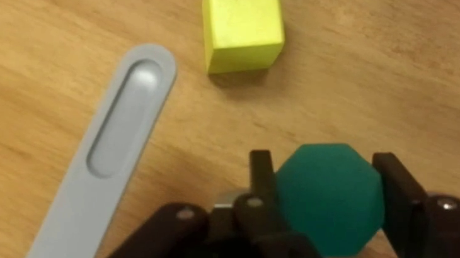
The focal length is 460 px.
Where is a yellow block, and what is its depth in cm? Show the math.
Pixel: (242, 20)
Edge pixels: (203, 22), (281, 16)
Span in pixels = √((281 − 203)² + (22 − 16)²) = 78 px
Actual span ≈ 3.1 cm
Distance from the camera = focal length × actual span / span in pixels = 460 × 3.1 / 78 = 18.3 cm
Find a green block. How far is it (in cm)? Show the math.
Pixel: (329, 182)
Edge pixels: (289, 158), (374, 234)
Span in pixels = √((374 − 289)² + (234 − 158)²) = 114 px
Actual span ≈ 3.8 cm
Distance from the camera = focal length × actual span / span in pixels = 460 × 3.8 / 114 = 15.3 cm
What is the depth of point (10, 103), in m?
0.207
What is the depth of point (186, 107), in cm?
20.3
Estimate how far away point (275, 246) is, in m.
0.099
